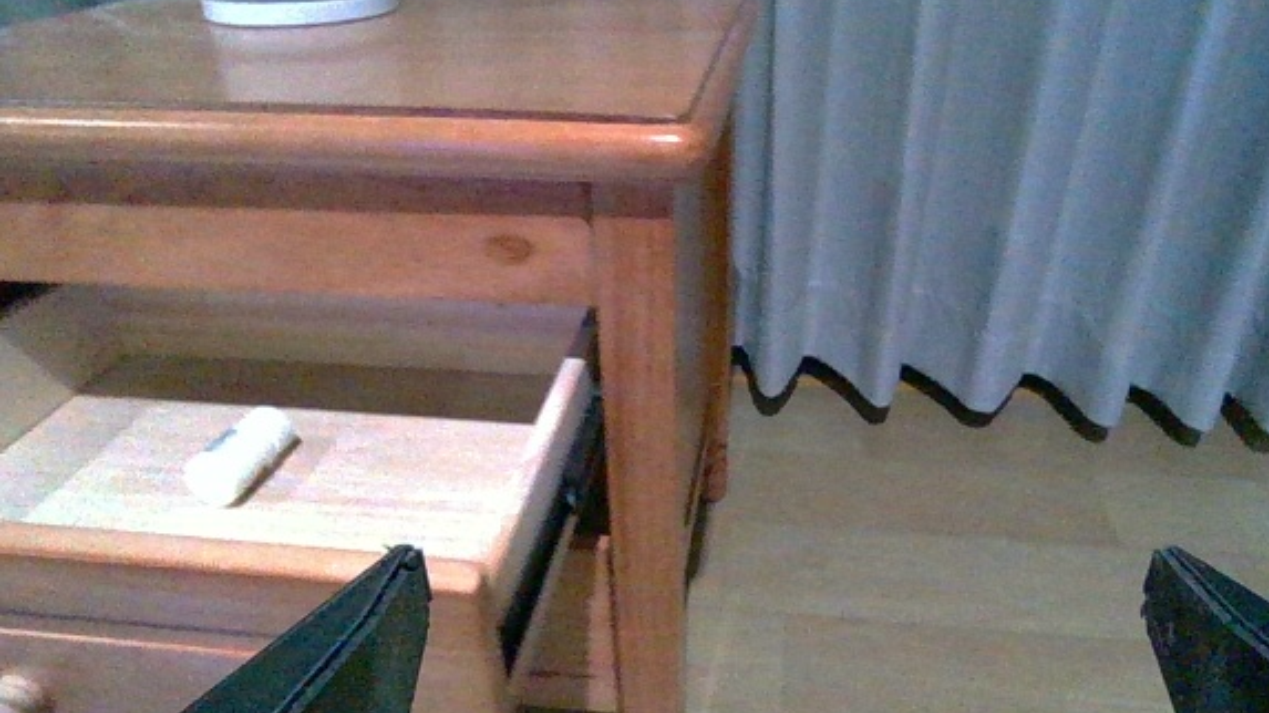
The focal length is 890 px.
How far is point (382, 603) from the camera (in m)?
0.09
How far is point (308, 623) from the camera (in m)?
0.09
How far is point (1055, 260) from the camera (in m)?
1.02
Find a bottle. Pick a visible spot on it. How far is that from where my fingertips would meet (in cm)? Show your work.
Where the fingertips would meet: pixel (778, 580), depth: about 10.0 cm
Bottle: pixel (238, 452), depth: about 44.1 cm
Forward = object depth - fingertip depth = 44.1 - 10.0 = 34.1 cm
Right of the fingertips: about -24.5 cm
Down from the fingertips: about 1.3 cm
Straight-line distance = sqrt(forward^2 + right^2 + down^2) = sqrt(34.1^2 + (-24.5)^2 + 1.3^2) = 42.0 cm
